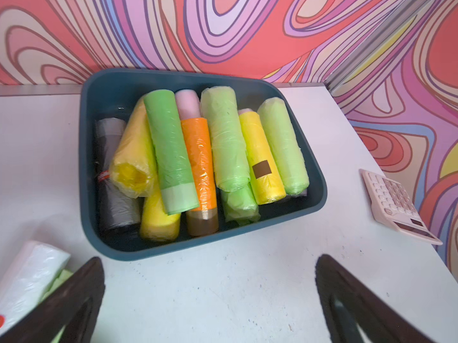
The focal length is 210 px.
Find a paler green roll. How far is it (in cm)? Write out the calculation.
Location: (218, 99)
Endpoints: (214, 87), (236, 190)
Size in pixels = √((236 − 214)² + (190 − 87)²) = 105 px
Real size ≈ 15.0 cm
Depth = focal length × real size / size in pixels = 210 × 15.0 / 105 = 30.0 cm
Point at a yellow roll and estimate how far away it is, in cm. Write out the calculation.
Location: (267, 184)
Endpoints: (240, 111), (272, 202)
Size in pixels = √((272 − 240)² + (202 − 111)²) = 96 px
Real size ≈ 13.8 cm
Depth = focal length × real size / size in pixels = 210 × 13.8 / 96 = 30.2 cm
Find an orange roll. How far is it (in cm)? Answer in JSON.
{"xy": [203, 222], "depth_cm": 28.2}
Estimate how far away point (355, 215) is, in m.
0.438
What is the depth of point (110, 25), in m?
0.330
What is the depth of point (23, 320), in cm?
6.3
